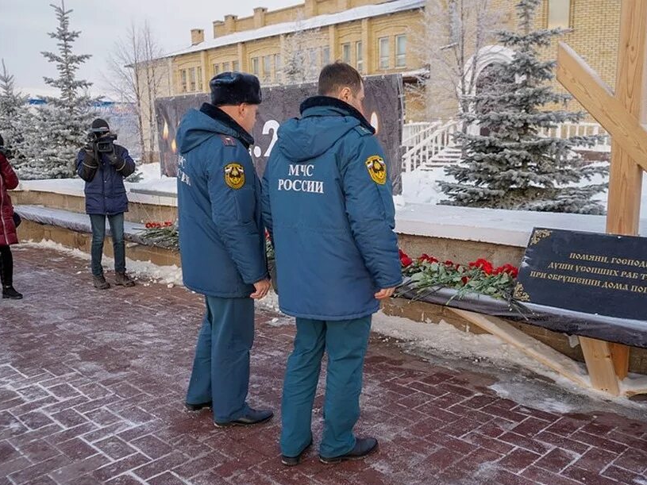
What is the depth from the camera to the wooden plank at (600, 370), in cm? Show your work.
Edges: (579, 337), (619, 395)
Actual size parallel to the image plane ≈ 43.6 cm
Size in the image = √((619 − 579)² + (395 − 337)²) = 70 px
Focal length ≈ 620 px
Distance = focal length × actual size ÷ size in the image = 620 × 43.6 ÷ 70 = 386.2 cm
